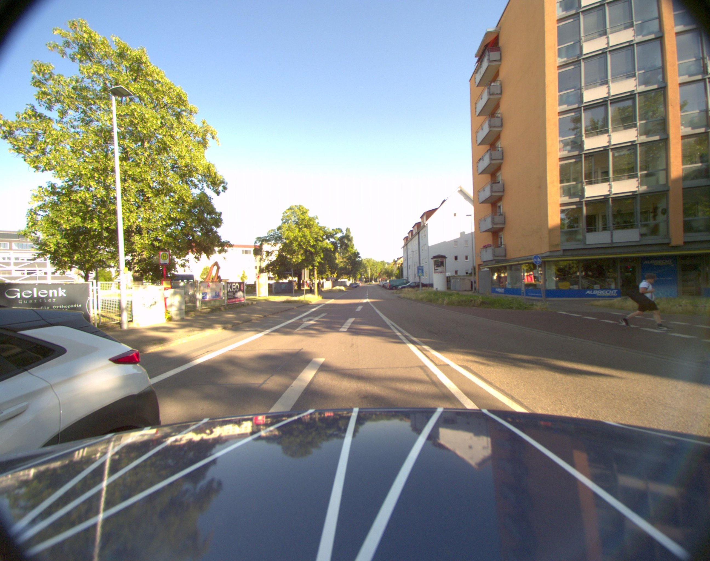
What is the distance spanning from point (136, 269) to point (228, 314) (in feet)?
16.9

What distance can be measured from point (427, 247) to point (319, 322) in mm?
41702

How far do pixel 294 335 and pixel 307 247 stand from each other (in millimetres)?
17539

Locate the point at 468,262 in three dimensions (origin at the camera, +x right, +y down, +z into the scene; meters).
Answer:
(21.03, -3.90, 46.82)

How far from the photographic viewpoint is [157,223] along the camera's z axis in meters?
11.7

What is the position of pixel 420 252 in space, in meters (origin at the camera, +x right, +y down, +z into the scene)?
(14.65, -6.97, 57.17)

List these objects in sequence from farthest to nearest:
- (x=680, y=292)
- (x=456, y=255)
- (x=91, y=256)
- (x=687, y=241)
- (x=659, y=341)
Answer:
(x=456, y=255) > (x=680, y=292) > (x=687, y=241) > (x=91, y=256) > (x=659, y=341)

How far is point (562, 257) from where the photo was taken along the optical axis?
15025 mm

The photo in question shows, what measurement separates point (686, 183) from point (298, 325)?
2155 centimetres

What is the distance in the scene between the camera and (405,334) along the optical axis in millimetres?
7835

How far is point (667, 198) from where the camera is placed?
521 inches

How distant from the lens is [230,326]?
1036 cm

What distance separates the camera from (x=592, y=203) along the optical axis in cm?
1466

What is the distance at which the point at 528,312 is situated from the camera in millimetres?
12155

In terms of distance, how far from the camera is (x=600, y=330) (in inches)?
321

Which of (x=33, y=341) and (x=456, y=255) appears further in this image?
(x=456, y=255)

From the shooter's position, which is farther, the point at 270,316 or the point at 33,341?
the point at 270,316

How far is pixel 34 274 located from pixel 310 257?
8690cm

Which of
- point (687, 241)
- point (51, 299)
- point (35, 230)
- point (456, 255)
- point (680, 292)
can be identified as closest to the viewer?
point (51, 299)

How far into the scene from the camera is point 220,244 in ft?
48.2

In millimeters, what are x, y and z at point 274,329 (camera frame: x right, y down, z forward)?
(-3189, 1808, 9664)

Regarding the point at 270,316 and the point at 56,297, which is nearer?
the point at 56,297

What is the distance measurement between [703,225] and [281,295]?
3516 centimetres
